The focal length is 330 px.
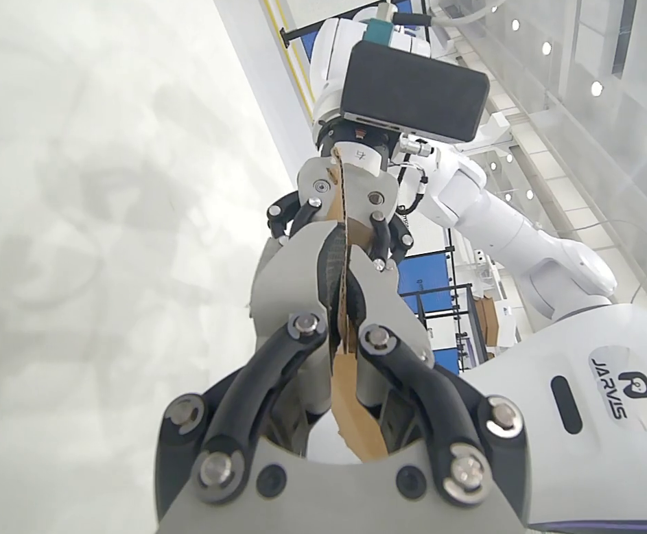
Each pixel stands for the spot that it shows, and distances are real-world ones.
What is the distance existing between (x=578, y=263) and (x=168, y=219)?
612mm

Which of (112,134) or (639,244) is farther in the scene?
(639,244)

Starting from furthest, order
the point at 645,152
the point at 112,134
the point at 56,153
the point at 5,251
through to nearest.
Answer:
the point at 645,152 → the point at 112,134 → the point at 56,153 → the point at 5,251

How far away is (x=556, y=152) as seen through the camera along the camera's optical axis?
196.56 inches

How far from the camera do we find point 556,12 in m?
4.15

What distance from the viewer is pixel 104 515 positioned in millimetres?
239

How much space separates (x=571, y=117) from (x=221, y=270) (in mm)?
6035

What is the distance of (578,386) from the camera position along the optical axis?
378mm

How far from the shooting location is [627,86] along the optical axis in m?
3.50

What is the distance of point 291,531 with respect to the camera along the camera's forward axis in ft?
0.17

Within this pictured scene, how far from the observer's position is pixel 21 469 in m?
0.19

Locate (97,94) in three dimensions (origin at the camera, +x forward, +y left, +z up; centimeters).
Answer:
(28.4, 19.9, 15.1)

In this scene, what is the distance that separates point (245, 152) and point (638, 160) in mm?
5274

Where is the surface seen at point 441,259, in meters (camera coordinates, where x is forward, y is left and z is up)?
(3.754, -1.374, 0.082)

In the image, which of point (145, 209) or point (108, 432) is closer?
point (108, 432)

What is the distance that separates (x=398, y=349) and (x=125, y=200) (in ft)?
1.00

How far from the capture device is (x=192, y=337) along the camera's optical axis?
365mm

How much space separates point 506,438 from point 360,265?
0.231 ft

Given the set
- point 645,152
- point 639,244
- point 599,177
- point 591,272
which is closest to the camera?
point 591,272

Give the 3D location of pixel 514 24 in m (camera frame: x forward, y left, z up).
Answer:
(5.122, -3.311, 4.222)

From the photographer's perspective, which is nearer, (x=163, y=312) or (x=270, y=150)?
(x=163, y=312)

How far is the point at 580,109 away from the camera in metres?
4.35

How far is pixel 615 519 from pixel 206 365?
483 millimetres
